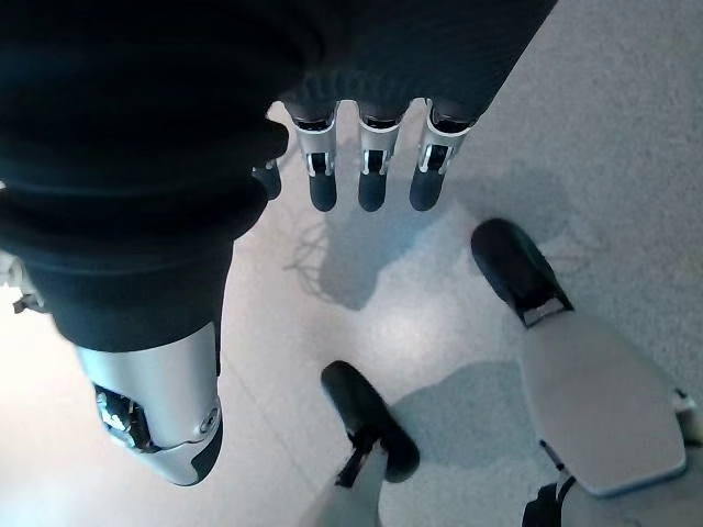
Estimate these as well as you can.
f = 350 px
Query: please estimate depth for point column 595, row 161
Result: 0.433 metres
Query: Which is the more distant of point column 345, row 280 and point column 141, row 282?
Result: point column 345, row 280
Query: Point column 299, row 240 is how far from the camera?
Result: 0.602 metres
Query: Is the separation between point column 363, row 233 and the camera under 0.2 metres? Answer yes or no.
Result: no
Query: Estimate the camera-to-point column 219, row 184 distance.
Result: 0.067 metres
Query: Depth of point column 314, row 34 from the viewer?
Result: 0.065 metres
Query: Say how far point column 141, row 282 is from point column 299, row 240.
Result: 0.534 metres
